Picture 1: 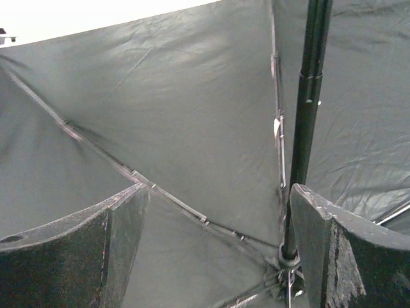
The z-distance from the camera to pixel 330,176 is 320 mm.
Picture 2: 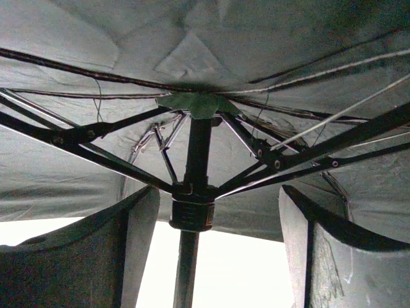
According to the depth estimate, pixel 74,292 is 71 mm from the camera.
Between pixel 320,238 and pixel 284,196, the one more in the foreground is pixel 320,238.
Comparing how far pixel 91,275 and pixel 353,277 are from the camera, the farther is pixel 91,275.
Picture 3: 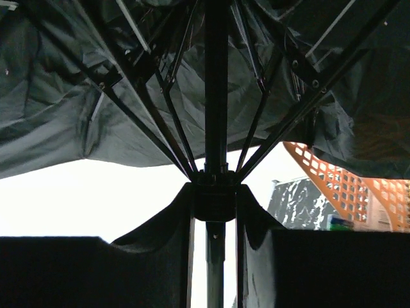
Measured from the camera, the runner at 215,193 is 130 mm away.
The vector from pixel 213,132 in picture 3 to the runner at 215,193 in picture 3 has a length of 29 mm.
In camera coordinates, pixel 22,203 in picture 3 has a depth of 731 mm.
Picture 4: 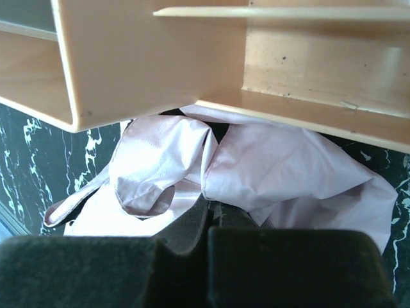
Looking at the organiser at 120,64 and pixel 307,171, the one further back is pixel 307,171.
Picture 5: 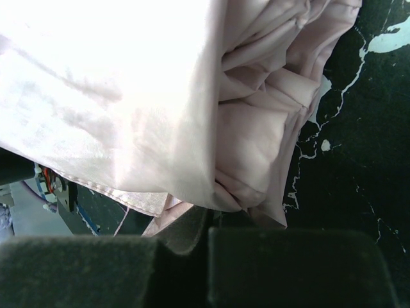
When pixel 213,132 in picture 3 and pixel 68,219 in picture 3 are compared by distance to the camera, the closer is pixel 213,132 in picture 3.
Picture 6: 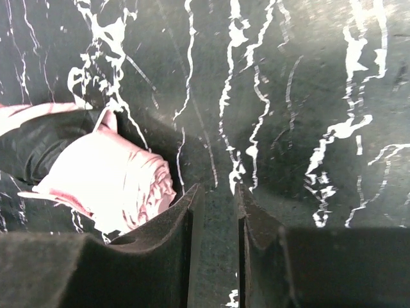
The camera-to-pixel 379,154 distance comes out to 145 mm.
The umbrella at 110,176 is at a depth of 179 mm.
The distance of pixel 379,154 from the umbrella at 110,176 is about 159 mm.
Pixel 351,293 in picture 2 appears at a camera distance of 61 mm.
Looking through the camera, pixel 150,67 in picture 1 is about 501 mm away.
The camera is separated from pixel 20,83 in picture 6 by 253 mm.
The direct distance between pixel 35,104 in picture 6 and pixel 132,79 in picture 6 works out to 107 mm.
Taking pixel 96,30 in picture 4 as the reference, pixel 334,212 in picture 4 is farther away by 45 mm.
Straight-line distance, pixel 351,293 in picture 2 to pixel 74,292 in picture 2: 67 mm.
